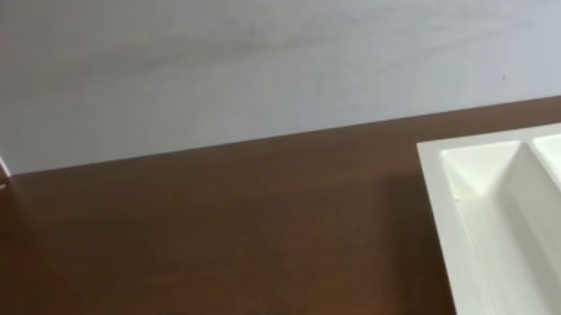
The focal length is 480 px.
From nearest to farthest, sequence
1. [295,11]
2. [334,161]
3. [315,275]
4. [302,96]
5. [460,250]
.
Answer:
[460,250], [315,275], [334,161], [295,11], [302,96]

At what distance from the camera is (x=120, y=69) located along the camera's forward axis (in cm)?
63.5

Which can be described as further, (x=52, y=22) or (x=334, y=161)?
(x=52, y=22)

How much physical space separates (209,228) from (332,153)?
169 mm

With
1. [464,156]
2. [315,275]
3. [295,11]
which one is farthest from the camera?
[295,11]

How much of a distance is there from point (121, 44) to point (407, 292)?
1.537 ft

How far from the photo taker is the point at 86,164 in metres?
0.70

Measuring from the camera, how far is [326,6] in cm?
56.0

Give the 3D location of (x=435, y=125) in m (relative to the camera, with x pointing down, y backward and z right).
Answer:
(-0.038, -0.554, 0.184)

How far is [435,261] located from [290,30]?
0.34 metres

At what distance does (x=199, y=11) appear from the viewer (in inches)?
23.13

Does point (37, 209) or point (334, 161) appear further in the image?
point (37, 209)

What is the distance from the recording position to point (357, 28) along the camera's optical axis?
0.56 metres

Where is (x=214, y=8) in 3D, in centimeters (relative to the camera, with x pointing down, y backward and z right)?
(-17.4, -58.4, -7.5)

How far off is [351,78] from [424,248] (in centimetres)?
28.1

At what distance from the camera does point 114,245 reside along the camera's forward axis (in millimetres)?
484

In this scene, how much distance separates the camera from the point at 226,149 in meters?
0.63

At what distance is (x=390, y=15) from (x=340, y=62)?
8.0 cm

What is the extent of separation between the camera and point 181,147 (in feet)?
2.18

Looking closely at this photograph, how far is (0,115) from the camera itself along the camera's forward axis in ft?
2.27

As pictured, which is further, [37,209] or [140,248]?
[37,209]

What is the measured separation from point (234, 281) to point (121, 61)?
0.36 meters

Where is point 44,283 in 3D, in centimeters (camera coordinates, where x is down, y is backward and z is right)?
(11.4, -45.1, -21.1)
